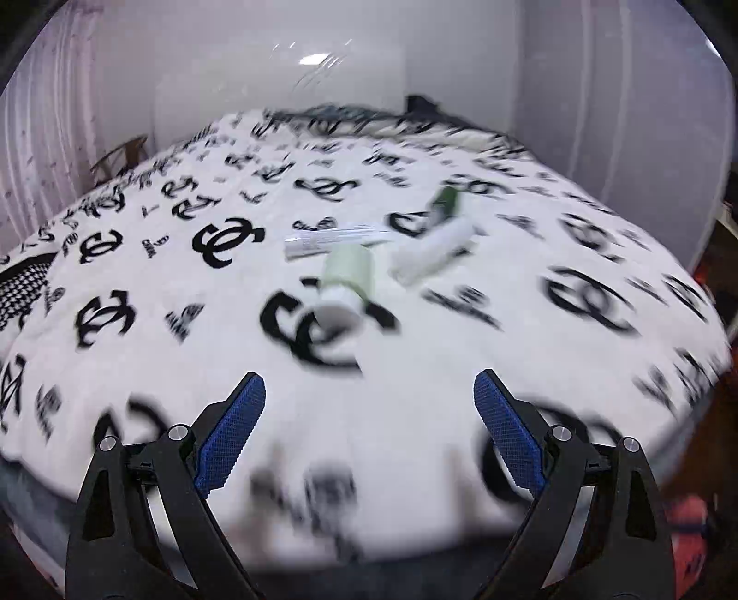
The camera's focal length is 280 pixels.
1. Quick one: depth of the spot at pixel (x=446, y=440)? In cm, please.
Approximately 15 cm.
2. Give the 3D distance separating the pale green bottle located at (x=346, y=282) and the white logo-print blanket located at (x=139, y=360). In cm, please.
20 cm
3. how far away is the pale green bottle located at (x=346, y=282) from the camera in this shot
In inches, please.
Maybe 9 in.
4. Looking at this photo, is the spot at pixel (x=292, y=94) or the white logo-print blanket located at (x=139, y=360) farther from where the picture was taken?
Looks like the spot at pixel (x=292, y=94).
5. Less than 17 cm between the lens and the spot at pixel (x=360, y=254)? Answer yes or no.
No.
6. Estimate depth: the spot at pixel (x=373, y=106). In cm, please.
Depth: 162 cm.
